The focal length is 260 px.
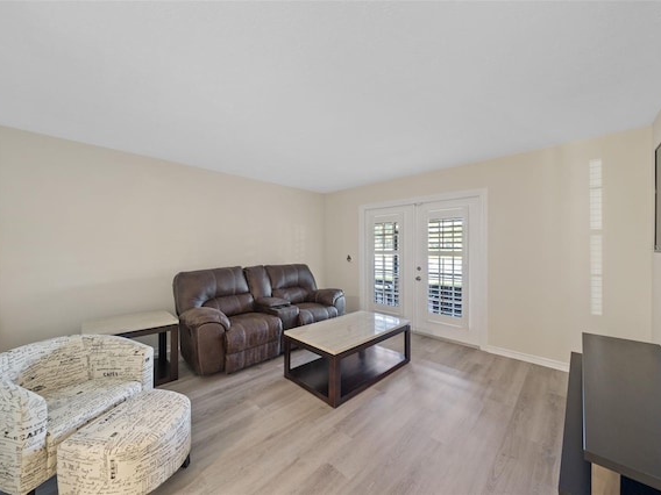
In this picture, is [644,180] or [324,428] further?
[644,180]

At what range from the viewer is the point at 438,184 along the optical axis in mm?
3758

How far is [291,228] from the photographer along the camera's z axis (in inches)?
186

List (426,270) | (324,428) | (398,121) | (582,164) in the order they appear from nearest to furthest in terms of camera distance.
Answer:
1. (324,428)
2. (398,121)
3. (582,164)
4. (426,270)

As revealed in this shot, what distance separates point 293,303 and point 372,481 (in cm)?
259

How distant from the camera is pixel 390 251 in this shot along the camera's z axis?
4.36 metres

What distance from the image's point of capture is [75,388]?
5.35ft

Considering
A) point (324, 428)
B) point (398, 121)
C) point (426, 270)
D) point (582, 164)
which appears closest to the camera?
point (324, 428)

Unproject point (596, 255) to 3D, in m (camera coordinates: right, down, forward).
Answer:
(2.57, 0.07, 2.68)

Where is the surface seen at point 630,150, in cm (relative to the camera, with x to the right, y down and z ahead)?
(271, -88, 253)

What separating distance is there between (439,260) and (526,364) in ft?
4.88

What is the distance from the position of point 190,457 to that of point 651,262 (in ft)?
12.9

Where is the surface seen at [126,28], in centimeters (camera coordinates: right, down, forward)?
(-100, -107, 124)

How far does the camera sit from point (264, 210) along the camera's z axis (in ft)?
14.1

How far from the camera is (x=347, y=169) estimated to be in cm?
366

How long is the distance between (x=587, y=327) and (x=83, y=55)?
454 cm

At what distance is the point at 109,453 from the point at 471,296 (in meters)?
3.67

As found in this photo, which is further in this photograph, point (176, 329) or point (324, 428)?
point (176, 329)

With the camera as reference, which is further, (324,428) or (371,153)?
(371,153)

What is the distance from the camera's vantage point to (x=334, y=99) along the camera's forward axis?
1.89m

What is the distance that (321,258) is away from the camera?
208 inches

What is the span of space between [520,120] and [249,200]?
339 cm

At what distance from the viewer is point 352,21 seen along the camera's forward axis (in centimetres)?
124
